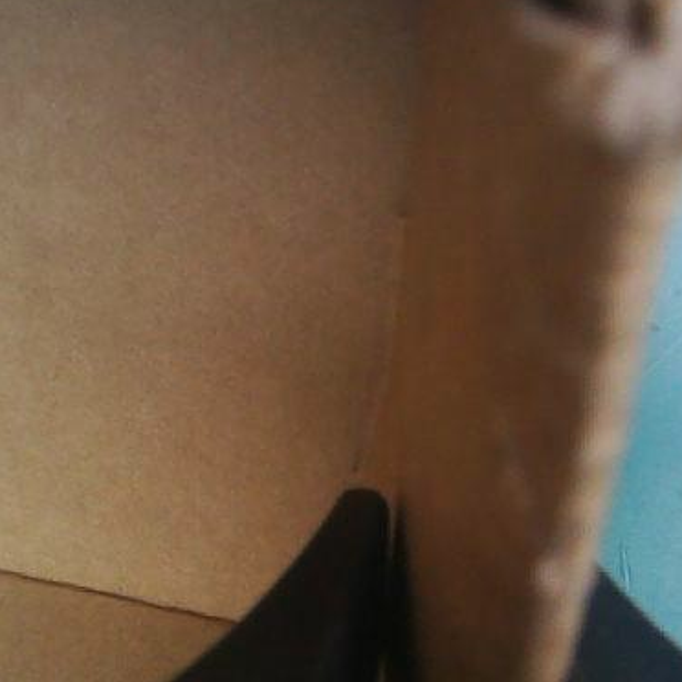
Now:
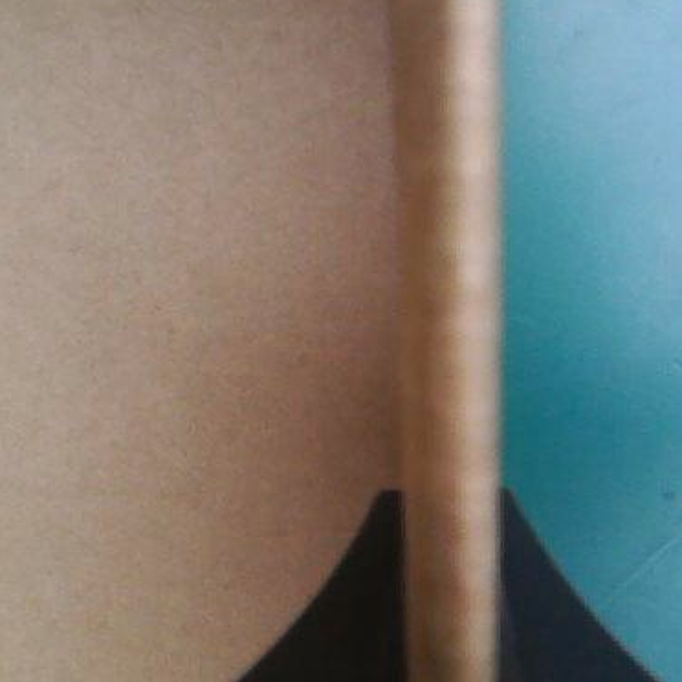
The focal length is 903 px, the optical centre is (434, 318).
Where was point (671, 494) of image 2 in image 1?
[657, 327]
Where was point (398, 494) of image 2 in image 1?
on the gripper
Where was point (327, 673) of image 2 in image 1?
on the gripper
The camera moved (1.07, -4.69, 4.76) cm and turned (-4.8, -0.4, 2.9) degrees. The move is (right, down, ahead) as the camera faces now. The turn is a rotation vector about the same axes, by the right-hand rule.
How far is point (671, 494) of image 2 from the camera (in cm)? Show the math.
Match in image 1: (657, 327)
Lens distortion: small
With the camera's turn undone = (657, 327) rotated by (4.8, 0.4, -2.9) degrees = (663, 240)
Shift in y = 240 - 494 = -254 px
Pixels from centre = 240 - 318 = -78 px
Depth = (focal length * move down - pixels from centre * move ahead) / shift = (903 * (-4.69) - (-78) * 4.76) / (-254) = (-4235.07 - (-371.28)) / (-254) = -3863.79 / (-254) = 15.2 cm
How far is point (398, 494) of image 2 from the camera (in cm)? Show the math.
Match in image 1: it moves with the camera, so can't triangulate
Depth by eye ≈ 11.8 cm
